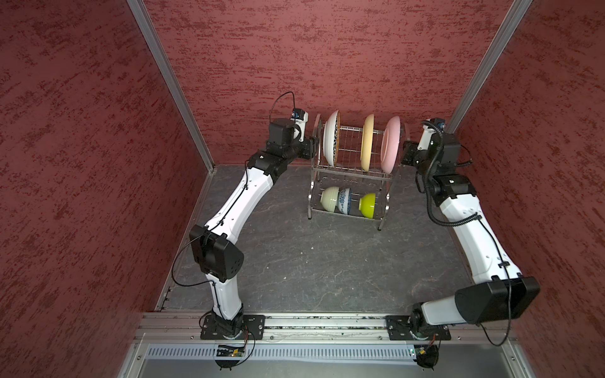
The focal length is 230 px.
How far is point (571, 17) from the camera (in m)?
0.592
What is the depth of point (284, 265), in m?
0.896
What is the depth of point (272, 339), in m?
0.736
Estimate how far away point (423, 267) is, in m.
0.896
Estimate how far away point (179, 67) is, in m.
0.875
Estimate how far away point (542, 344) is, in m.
0.663
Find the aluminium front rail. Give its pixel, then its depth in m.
(288, 336), 0.745 m
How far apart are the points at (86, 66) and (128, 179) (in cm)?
30.9
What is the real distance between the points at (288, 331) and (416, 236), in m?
0.632
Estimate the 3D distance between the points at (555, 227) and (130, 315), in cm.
128.3
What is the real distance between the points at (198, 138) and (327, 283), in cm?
88.5
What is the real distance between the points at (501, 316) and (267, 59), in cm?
97.6
